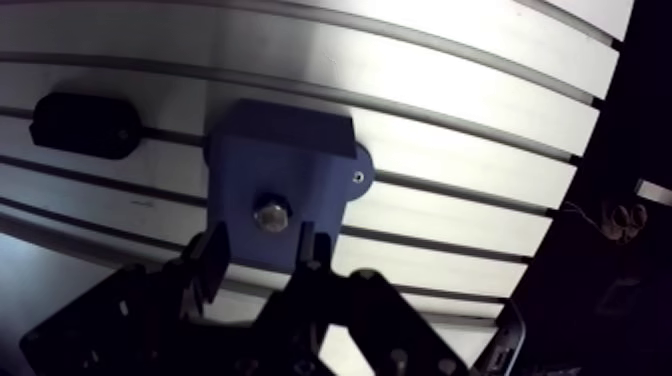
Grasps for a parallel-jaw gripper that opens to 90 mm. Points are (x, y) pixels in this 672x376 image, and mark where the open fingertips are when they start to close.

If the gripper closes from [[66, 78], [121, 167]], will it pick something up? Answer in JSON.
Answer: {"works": true}

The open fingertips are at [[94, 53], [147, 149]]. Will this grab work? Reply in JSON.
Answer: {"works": false, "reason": "slips"}

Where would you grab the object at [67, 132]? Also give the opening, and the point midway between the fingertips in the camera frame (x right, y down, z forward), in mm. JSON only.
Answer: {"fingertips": [[80, 67], [83, 173]], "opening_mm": 88, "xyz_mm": [-193, -58, 245]}

